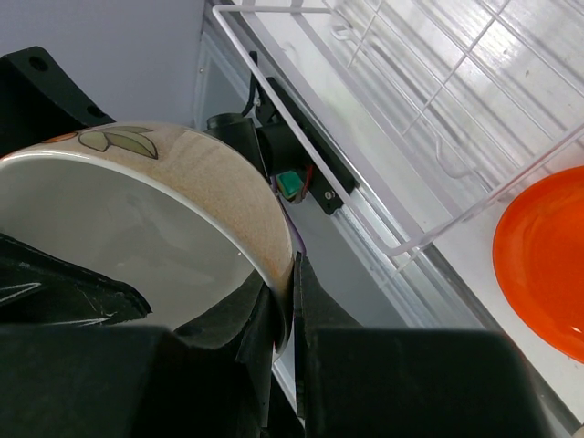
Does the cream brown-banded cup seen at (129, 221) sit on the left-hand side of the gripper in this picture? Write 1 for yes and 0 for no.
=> 1
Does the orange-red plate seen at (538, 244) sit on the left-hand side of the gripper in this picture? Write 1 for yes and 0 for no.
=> 0
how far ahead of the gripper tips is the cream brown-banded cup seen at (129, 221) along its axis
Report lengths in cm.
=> Approximately 2.0 cm
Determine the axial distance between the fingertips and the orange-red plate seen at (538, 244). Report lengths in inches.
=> Approximately 3.1 in
